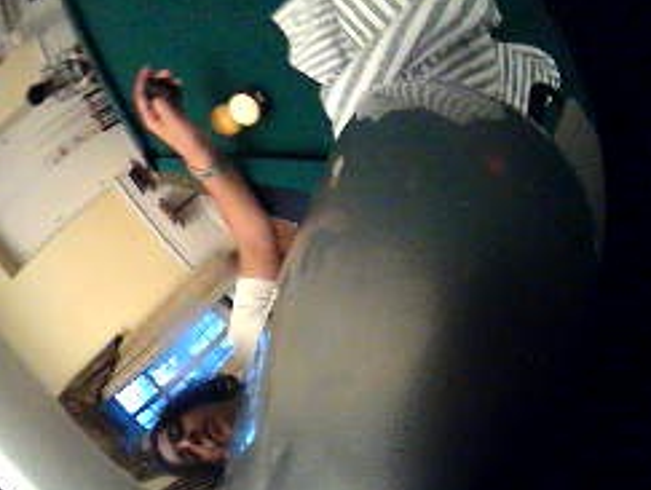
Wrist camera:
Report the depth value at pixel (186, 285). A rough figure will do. about 2.1 m
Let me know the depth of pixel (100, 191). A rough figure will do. about 1.4 m
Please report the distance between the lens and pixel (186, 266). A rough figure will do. about 2.2 m
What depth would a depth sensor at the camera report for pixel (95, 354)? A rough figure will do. about 1.4 m
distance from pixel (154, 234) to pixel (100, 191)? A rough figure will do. about 0.9 m
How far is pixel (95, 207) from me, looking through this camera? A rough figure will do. about 1.4 m
